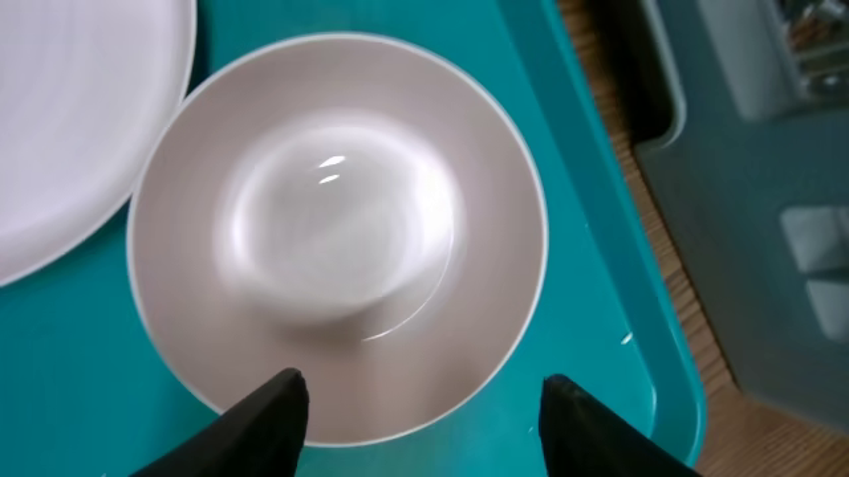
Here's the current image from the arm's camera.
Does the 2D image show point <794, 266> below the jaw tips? no
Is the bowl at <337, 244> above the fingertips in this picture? yes
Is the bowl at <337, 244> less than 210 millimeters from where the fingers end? yes
